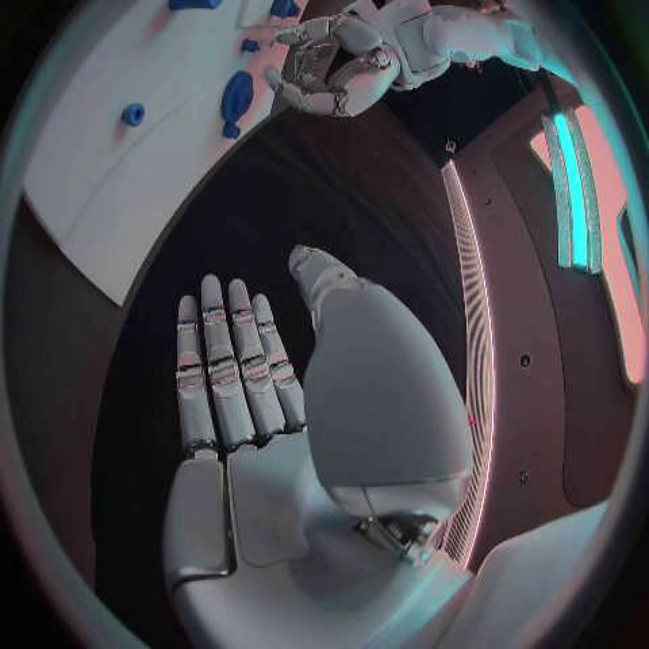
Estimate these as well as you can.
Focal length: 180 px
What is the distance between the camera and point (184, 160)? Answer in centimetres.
approximately 14 cm

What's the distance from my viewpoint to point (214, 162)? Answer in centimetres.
approximately 20 cm

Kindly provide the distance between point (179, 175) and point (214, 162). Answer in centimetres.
approximately 8 cm

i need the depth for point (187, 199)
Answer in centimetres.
approximately 18 cm

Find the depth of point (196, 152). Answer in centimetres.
approximately 15 cm

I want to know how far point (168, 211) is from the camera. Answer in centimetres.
approximately 15 cm

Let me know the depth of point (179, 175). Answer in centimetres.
approximately 14 cm

